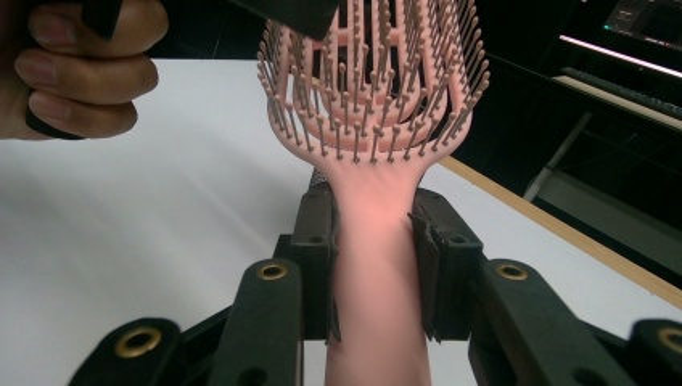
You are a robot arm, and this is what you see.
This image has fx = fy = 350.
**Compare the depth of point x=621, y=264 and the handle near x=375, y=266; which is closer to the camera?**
The handle near x=375, y=266.

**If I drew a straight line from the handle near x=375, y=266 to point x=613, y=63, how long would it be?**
About 164.0 cm.

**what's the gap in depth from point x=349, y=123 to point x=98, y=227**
About 11.8 cm.

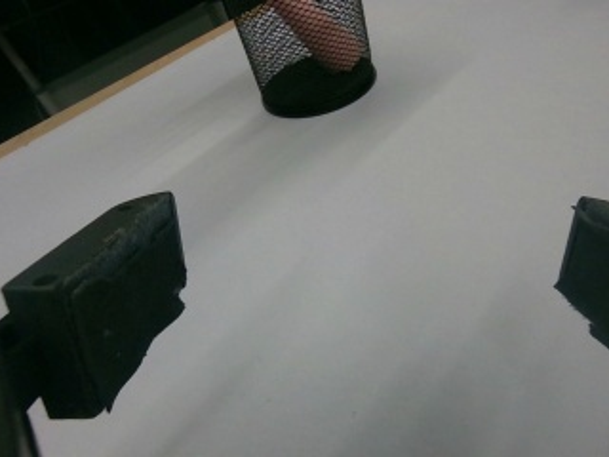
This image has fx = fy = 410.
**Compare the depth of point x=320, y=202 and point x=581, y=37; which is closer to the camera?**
Point x=320, y=202.

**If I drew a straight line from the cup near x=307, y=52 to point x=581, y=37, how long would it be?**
About 18.3 cm.

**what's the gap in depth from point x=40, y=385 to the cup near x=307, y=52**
About 19.1 cm.

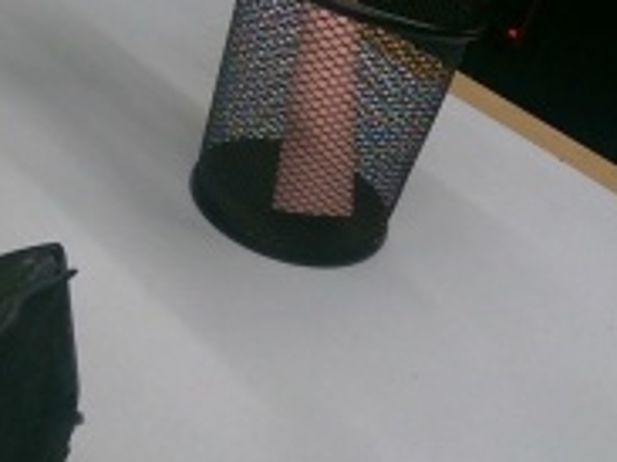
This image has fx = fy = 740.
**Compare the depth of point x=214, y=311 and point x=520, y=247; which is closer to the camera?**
Point x=214, y=311.

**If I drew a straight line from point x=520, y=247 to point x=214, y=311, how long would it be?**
About 15.9 cm.

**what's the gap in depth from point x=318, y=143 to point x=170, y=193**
About 3.9 cm.

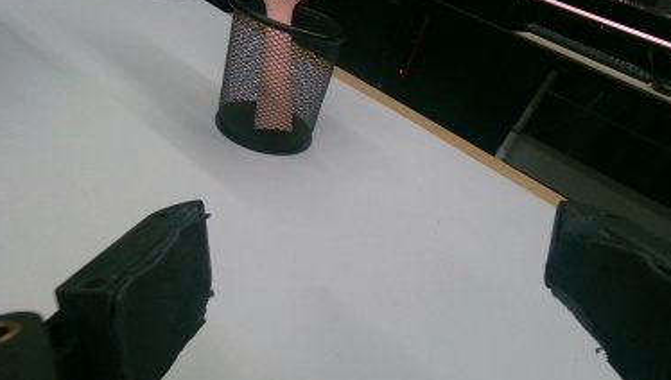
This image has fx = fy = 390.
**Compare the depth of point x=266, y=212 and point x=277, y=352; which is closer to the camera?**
Point x=277, y=352.

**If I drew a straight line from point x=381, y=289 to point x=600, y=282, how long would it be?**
About 16.4 cm.

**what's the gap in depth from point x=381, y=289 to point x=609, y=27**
About 109.5 cm.

